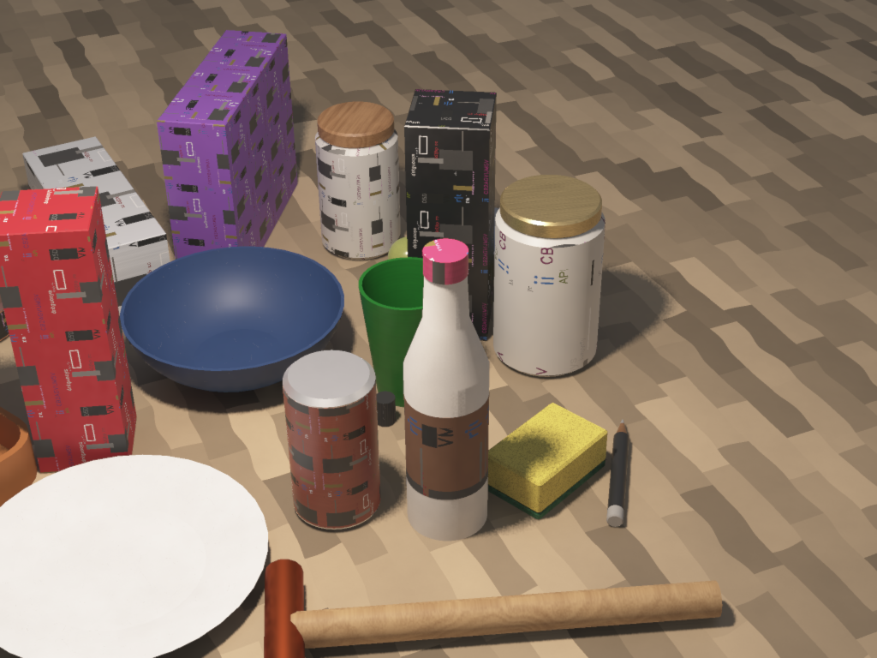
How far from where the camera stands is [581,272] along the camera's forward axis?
112.3cm

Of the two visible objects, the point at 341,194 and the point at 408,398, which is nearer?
the point at 408,398

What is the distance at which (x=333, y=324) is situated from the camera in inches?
45.30

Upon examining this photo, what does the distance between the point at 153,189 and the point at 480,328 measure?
0.436 m

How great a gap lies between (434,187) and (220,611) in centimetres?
39.5

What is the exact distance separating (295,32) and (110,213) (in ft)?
1.964

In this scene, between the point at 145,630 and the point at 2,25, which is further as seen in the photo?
the point at 2,25

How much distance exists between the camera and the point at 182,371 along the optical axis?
1107 millimetres

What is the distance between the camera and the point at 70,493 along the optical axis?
3.432 ft

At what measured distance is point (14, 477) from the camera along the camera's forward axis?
1053 mm

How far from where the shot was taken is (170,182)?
124.6 cm

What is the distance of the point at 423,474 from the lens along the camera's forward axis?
989 millimetres

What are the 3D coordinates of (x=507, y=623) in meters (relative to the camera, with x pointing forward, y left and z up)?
(0.929, -0.046, -0.197)

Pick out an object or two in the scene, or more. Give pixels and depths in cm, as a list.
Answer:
- can [332,439]: 97.5 cm
- cap [385,409]: 111.7 cm

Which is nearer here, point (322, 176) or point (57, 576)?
point (57, 576)

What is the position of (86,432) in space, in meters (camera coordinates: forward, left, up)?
(1.065, 0.269, -0.079)

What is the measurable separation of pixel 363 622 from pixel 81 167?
24.67 inches

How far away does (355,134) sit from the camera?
1.260 meters
